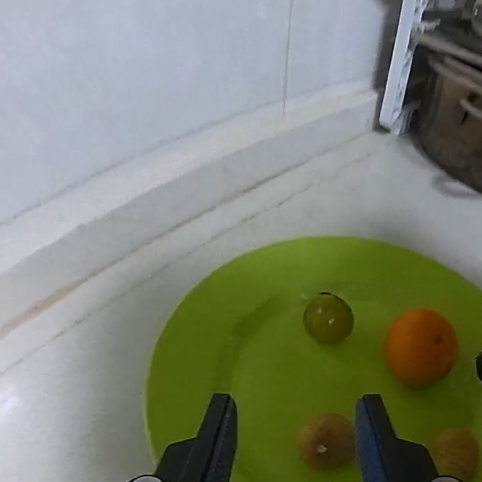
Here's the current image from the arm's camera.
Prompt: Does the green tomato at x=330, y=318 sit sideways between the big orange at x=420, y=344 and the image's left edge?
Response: yes

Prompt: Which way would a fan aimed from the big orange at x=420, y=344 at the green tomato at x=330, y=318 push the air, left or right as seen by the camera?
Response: left

